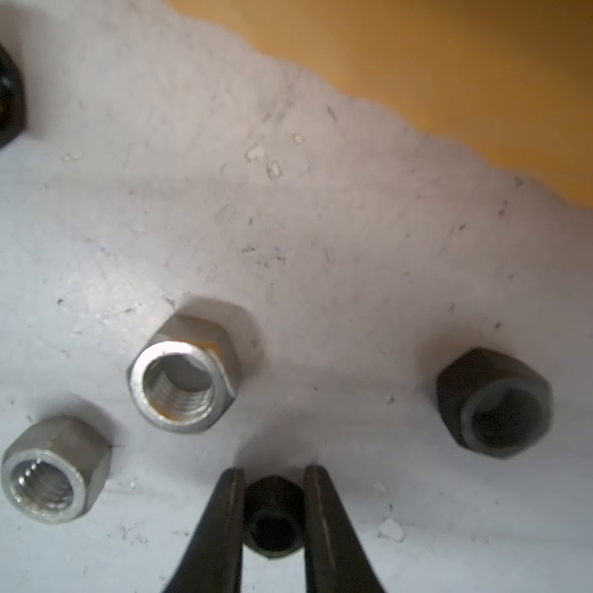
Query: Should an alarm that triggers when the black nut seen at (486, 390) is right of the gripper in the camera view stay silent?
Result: No.
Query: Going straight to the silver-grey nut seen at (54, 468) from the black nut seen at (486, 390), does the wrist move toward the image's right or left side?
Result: Left.
